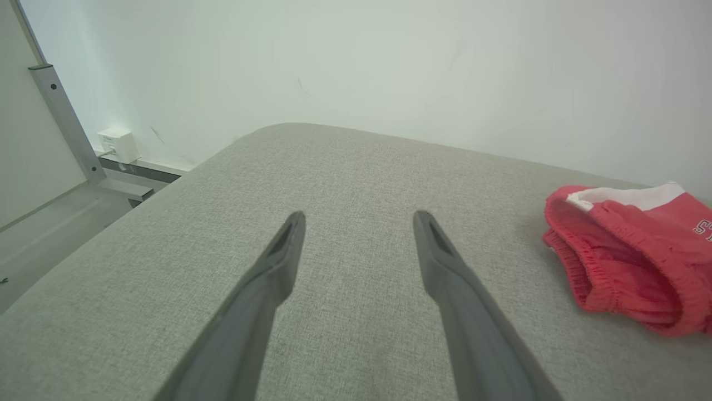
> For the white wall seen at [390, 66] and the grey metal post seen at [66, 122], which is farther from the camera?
the grey metal post
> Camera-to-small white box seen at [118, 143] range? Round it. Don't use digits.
eighty-one centimetres
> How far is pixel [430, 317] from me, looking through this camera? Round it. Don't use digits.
nineteen centimetres
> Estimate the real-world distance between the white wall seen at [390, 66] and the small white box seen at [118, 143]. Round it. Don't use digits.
eighty-six centimetres
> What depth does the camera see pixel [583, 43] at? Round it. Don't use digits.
forty-five centimetres
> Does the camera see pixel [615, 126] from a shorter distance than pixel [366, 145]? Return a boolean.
false
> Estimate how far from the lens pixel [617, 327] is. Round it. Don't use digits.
nineteen centimetres
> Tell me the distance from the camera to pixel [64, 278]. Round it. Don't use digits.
twenty centimetres
